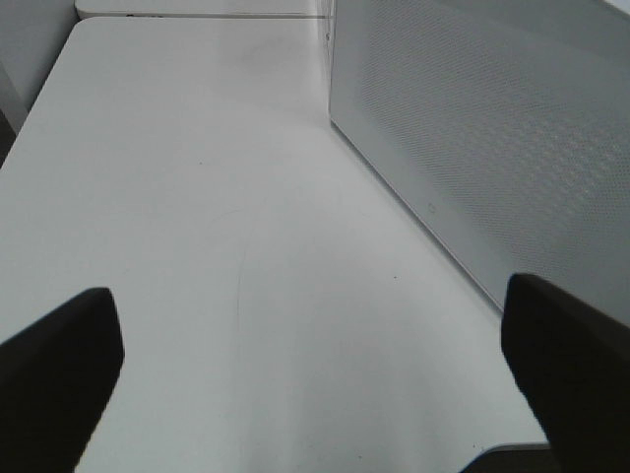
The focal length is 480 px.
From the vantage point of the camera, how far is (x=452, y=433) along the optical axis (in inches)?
13.24

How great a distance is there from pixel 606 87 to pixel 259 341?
0.28 meters

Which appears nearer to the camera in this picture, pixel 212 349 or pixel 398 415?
pixel 398 415

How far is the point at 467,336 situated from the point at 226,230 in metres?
0.23

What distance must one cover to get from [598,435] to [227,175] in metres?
0.43

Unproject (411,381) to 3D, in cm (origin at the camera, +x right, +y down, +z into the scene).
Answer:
(7.3, 12.2, 35.9)

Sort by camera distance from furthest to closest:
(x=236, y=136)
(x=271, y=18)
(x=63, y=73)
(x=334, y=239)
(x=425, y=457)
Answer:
(x=271, y=18) → (x=63, y=73) → (x=236, y=136) → (x=334, y=239) → (x=425, y=457)

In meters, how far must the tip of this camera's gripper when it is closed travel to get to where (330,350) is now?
0.26

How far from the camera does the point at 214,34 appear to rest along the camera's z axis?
661 millimetres

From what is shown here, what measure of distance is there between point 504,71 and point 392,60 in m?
0.12

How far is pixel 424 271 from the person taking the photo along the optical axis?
42.2 cm

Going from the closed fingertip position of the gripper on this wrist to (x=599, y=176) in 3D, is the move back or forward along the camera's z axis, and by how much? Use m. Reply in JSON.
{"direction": "forward", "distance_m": 0.154}

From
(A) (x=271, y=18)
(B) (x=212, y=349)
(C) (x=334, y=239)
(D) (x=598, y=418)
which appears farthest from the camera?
(A) (x=271, y=18)

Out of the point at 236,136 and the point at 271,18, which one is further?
the point at 271,18

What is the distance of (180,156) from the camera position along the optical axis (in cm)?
50.9

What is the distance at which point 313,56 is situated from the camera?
24.94 inches

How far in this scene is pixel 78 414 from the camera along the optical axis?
0.10 metres

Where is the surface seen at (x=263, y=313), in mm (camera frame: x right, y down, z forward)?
(-40, 80, 392)

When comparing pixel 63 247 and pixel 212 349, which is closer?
pixel 212 349

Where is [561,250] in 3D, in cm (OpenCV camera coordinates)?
(16.0, 2.3, 31.5)

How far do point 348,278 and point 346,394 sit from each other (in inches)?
3.89

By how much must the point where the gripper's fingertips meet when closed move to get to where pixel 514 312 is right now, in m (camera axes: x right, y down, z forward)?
(0.048, -0.008, -0.004)

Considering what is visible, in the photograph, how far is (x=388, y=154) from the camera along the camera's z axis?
18.05 inches

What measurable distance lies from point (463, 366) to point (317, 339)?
0.11 m

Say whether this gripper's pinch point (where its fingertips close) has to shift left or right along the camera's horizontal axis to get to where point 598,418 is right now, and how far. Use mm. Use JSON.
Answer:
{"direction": "right", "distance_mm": 51}

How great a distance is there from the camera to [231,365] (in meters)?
0.36

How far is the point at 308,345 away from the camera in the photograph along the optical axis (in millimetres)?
375
